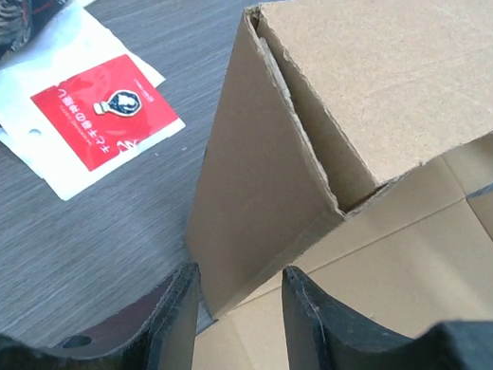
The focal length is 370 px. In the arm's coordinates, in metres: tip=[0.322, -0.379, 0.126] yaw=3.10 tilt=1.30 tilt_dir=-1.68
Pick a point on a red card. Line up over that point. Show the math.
Red card: pixel (107, 108)
Going straight down, the gripper lands at: (202, 320)
Gap right in the image ≈ -0.077 m
Gap up in the image ≈ 0.144 m
Image right, in the arm's axes = (cos(yaw), sin(yaw)) = (cos(3.10), sin(3.10)) = (-0.999, 0.042)
Image up, in the arm's axes = (-sin(yaw), cos(yaw)) = (-0.042, -0.999)
Move = gap right × image right + gap up × image up = -0.077 × (-0.999, 0.042) + 0.144 × (-0.042, -0.999) = (0.071, -0.147) m
Goal = tip + move = (0.322, -0.379) + (0.071, -0.147) = (0.393, -0.526) m
Length of the move = √(0.071² + (-0.147)²) = 0.163 m
Lined up before the move (within 0.02 m)? 0.163 ≥ 0.02, so no
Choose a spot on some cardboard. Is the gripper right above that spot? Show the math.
Cardboard: pixel (364, 93)
Going straight down, the gripper lands at: (202, 320)
Gap right in the image ≈ 0.014 m
Gap up in the image ≈ 0.026 m
Image right, in the arm's axes = (cos(yaw), sin(yaw)) = (cos(3.10), sin(3.10)) = (-0.999, 0.042)
Image up, in the arm's axes = (-sin(yaw), cos(yaw)) = (-0.042, -0.999)
Move = gap right × image right + gap up × image up = 0.014 × (-0.999, 0.042) + 0.026 × (-0.042, -0.999) = (-0.015, -0.025) m
Goal = tip + move = (0.322, -0.379) + (-0.015, -0.025) = (0.307, -0.404) m
Length of the move = √((-0.015)² + (-0.025)²) = 0.029 m
Lined up (within 0.02 m)? 0.029 ≥ 0.02, so no
